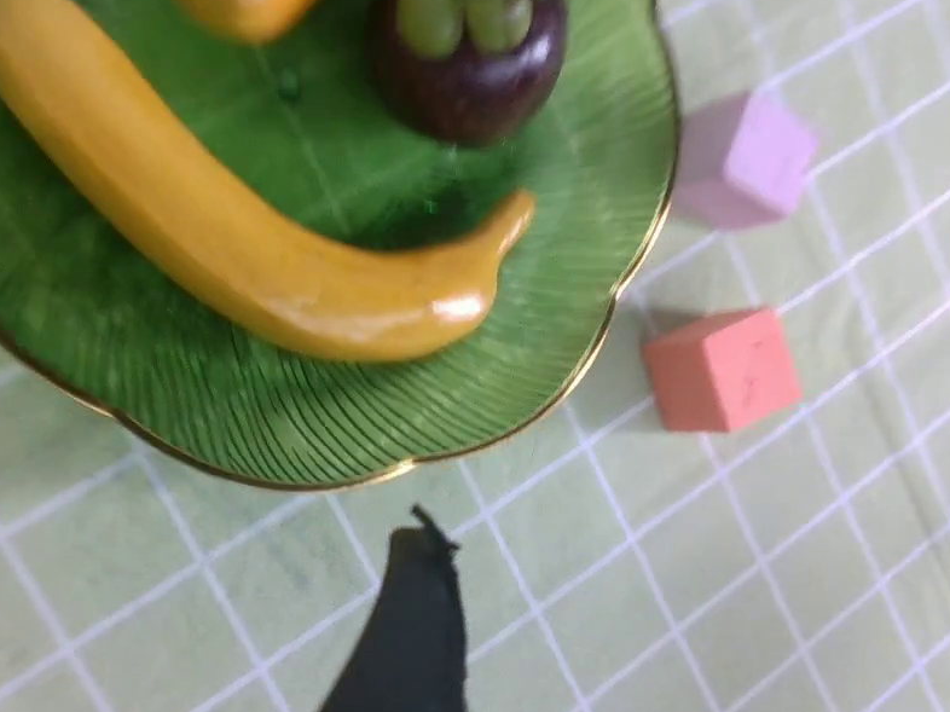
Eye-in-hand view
Looking at the pink cube @ [717, 364], how wide is it? -> The pink cube @ [717, 364]: about 4.9 cm.
Estimate how far from the lens the pink cube @ [717, 364] is. -> It's roughly 39.4 cm from the lens.
